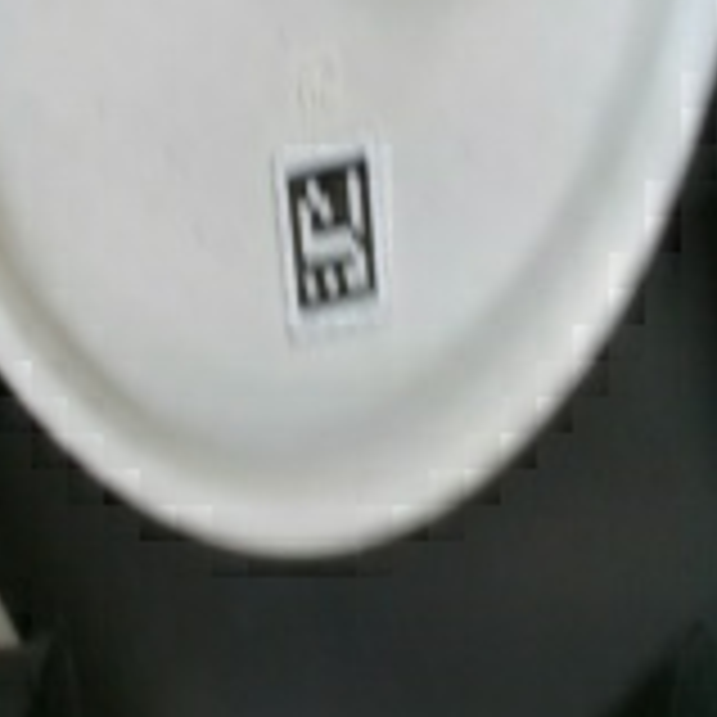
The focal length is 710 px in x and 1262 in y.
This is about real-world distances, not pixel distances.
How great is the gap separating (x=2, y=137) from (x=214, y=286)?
0.052m

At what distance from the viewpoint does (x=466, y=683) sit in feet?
0.666

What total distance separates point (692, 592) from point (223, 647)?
0.129 metres

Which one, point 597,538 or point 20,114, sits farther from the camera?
point 597,538

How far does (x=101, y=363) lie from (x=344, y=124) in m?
0.068

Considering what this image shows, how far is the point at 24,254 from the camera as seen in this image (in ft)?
0.527

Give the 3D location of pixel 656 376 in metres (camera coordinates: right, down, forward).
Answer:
(0.078, 0.003, 0.190)

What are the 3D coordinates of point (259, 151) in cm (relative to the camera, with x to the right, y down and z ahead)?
(-2.4, -2.8, 16.7)

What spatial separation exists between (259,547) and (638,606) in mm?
105

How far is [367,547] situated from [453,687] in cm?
3.5

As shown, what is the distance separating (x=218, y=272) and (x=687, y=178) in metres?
0.117

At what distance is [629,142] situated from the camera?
0.174 meters

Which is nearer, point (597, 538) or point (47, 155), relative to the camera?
point (47, 155)

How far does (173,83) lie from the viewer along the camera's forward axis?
162 millimetres

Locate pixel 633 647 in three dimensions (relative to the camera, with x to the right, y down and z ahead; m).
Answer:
(0.076, 0.045, 0.204)

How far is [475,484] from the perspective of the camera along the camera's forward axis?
0.632 ft

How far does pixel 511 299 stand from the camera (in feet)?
0.587

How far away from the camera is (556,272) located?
0.586 feet

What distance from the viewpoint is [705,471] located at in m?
0.196

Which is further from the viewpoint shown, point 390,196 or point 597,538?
point 597,538

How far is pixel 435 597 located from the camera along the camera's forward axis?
0.648 feet
